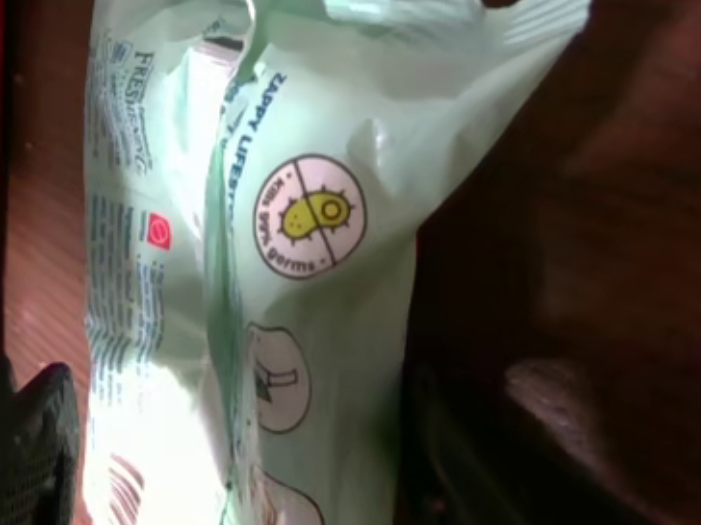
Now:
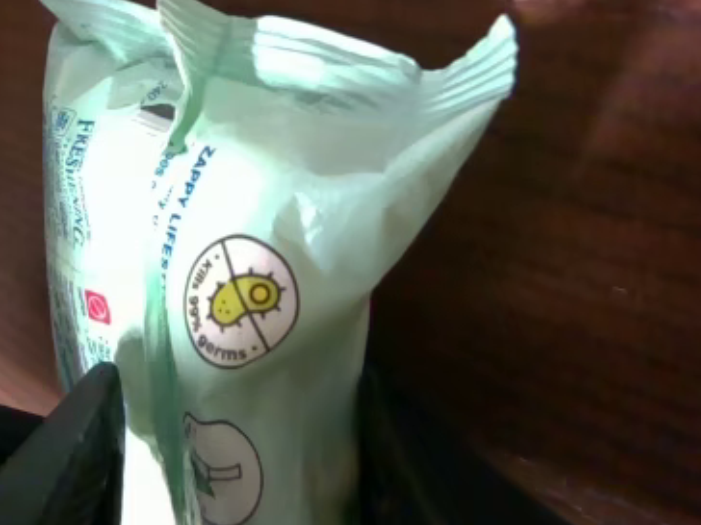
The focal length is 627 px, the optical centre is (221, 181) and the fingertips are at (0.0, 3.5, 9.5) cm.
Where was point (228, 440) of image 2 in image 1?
[285, 348]
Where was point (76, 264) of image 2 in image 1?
[140, 190]
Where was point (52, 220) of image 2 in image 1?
[110, 150]
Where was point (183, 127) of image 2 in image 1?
[252, 56]
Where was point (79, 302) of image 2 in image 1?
[139, 228]
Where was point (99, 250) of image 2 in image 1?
[160, 177]
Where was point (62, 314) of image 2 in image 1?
[97, 247]
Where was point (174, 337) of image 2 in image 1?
[240, 254]
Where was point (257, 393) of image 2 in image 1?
[314, 306]
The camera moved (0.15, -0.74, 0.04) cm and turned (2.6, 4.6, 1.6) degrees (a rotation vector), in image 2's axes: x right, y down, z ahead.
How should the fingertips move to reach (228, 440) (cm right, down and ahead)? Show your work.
Same point in image 1: (285, 348)
Lens distortion: small
With the camera's turn undone = (285, 348) rotated by (-2.6, -4.6, -1.6) degrees = (240, 377)
Parallax in y = 377 - 440 = -63 px
Pixels from centre = 377 - 181 = 196 px
Depth = (focal length · move down - pixels from centre · move ahead) / parallax = (627 · (-0.74) - 196 · 0.04) / (-63) = (-463.98 - 7.84) / (-63) = -471.82 / (-63) = 7.5 cm
Right of the camera = (x - centre x) · depth / focal length = (228 - 221) · 7.5 / 627 = 0.1 cm
Down from the camera = (y - centre y) · depth / focal length = (440 - 181) · 7.5 / 627 = 3.1 cm
From the fingertips = (right, down, depth) - fingertips = (0.1, 3.1, 7.5) - (0.0, 3.5, 9.5) = (0.1, -0.4, -2.0) cm
Between the fingers? maybe
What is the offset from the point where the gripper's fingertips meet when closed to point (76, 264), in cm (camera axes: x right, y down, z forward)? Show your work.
Same point in image 1: (140, 190)
Lens distortion: small
With the camera's turn undone = (140, 190) rotated by (-2.6, -4.6, -1.6) degrees = (89, 222)
Parallax in y = 222 - 264 = -42 px
Pixels from centre = 222 - 181 = 41 px
Depth = (focal length · move down - pixels from centre · move ahead) / parallax = (627 · (-0.74) - 41 · 0.04) / (-42) = (-463.98 - 1.64) / (-42) = -465.62 / (-42) = 11.1 cm
Right of the camera = (x - centre x) · depth / focal length = (76 - 221) · 11.1 / 627 = -2.6 cm
Down from the camera = (y - centre y) · depth / focal length = (264 - 181) · 11.1 / 627 = 1.5 cm
From the fingertips = (right, down, depth) - fingertips = (-2.6, 1.5, 11.1) - (0.0, 3.5, 9.5) = (-2.6, -2.0, 1.6) cm
Between the fingers? no
